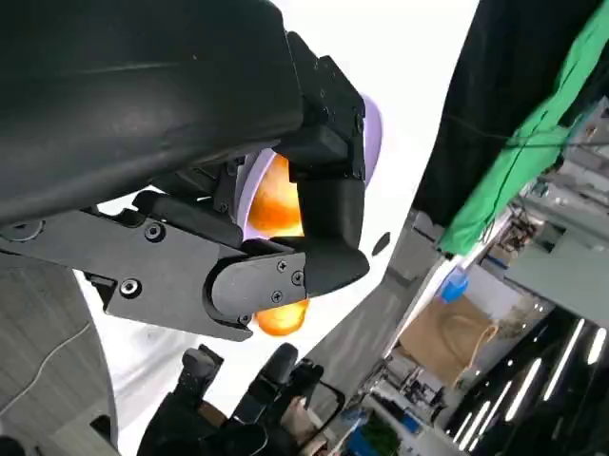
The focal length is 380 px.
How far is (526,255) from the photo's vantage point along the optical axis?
122.8 centimetres

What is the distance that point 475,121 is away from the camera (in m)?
0.742

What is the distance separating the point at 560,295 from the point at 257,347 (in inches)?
39.07

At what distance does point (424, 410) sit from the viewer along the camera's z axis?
5.047m

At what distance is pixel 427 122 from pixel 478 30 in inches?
10.65

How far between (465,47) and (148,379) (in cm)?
73.4

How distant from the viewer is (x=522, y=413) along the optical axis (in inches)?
159.42

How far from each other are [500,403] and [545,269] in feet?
13.561

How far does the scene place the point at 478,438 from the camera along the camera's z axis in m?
4.316

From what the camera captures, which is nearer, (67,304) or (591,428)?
(67,304)

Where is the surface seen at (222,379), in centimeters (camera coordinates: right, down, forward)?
(-11.7, 20.2, 49.9)

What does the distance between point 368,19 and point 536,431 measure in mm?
4579

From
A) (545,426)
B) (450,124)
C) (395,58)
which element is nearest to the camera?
(395,58)

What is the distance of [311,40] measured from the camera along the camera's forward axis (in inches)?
10.91

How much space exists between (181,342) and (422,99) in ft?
1.356

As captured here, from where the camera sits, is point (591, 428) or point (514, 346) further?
point (514, 346)

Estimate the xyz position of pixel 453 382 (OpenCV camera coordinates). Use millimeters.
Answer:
(457, 489, 1185)

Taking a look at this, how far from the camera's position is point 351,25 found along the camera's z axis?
0.301 m

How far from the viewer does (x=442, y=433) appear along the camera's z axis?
4.747 m

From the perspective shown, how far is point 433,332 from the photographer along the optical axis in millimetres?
1275

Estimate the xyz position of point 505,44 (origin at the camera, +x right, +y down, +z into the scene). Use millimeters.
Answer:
(352, -335, 665)

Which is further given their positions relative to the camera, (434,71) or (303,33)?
(434,71)

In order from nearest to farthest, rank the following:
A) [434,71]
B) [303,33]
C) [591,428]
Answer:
[303,33], [434,71], [591,428]
